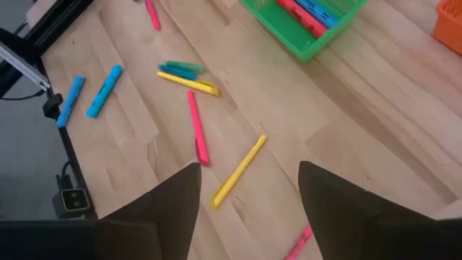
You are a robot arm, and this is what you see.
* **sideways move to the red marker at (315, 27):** right by 11.3 centimeters
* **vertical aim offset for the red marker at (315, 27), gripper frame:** up by 7.8 centimeters
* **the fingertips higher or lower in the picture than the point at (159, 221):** higher
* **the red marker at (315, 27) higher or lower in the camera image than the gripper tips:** higher
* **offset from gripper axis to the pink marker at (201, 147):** left by 5.6 centimeters; down by 10.0 centimeters
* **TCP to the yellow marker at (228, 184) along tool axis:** 20.3 centimeters
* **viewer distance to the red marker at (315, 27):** 33.5 centimeters
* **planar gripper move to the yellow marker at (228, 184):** left by 1.2 centimeters; down by 14.1 centimeters
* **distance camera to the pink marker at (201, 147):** 37.6 centimeters
